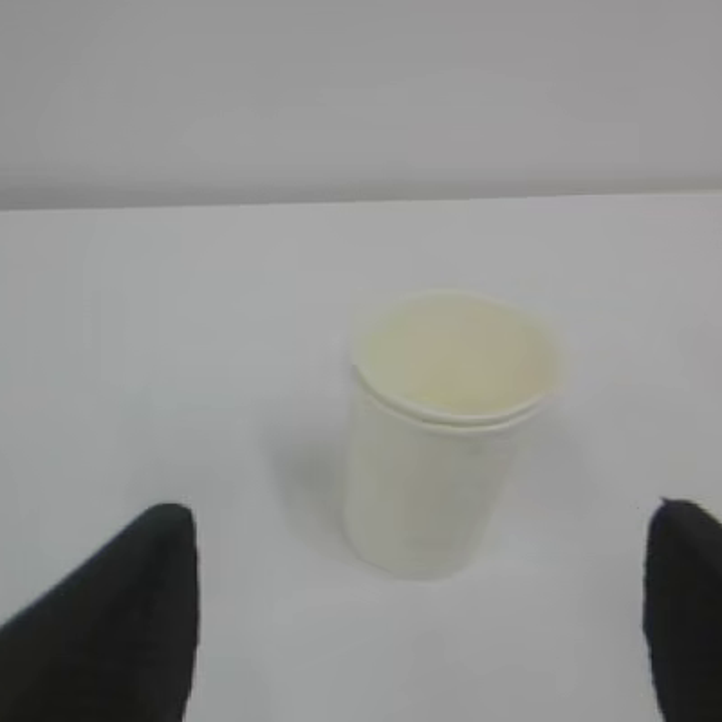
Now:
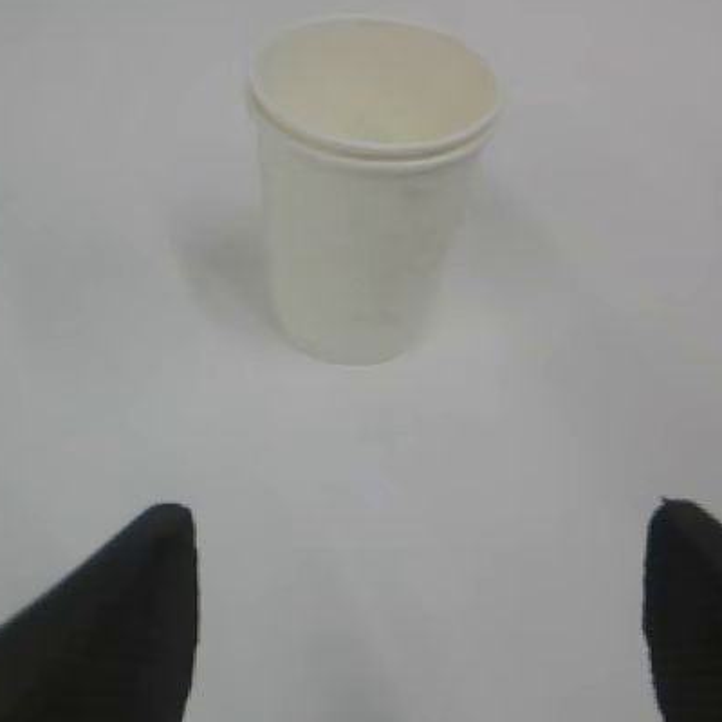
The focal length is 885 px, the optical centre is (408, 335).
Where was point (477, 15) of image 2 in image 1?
[538, 247]
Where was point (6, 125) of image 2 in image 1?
[129, 336]
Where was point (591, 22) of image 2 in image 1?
[640, 259]
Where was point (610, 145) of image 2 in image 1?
[653, 381]
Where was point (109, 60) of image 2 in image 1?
[218, 278]
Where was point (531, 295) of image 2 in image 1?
[575, 526]
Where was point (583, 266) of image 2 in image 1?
[624, 500]
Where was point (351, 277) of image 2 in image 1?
[418, 512]
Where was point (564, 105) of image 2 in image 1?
[612, 339]
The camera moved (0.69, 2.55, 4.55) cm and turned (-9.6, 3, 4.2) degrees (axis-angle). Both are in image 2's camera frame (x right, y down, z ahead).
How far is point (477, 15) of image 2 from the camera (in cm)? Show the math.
In image 1: (538, 247)
Lens distortion: small
With the camera's turn undone = (538, 247) rotated by (9.6, -3, -4.2) degrees = (482, 86)
Disparity in y = 86 − 15 = 71 px
Pixels from centre = 86 − 335 = -249 px
Depth = (focal length × move down − pixels from centre × move ahead) / disparity = (885 × 2.55 − (-249) × 4.55) / 71 = (2256.75 − (-1132.95)) / 71 = 3389.7 / 71 = 47.7 cm
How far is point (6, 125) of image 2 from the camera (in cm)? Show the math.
In image 1: (129, 336)
Lens distortion: small
With the camera's turn undone = (129, 336) rotated by (9.6, -3, -4.2) degrees = (69, 208)
Disparity in y = 208 − 125 = 83 px
Pixels from centre = 208 − 335 = -127 px
Depth = (focal length × move down − pixels from centre × move ahead) / disparity = (885 × 2.55 − (-127) × 4.55) / 83 = (2256.75 − (-577.85)) / 83 = 2834.6 / 83 = 34.2 cm
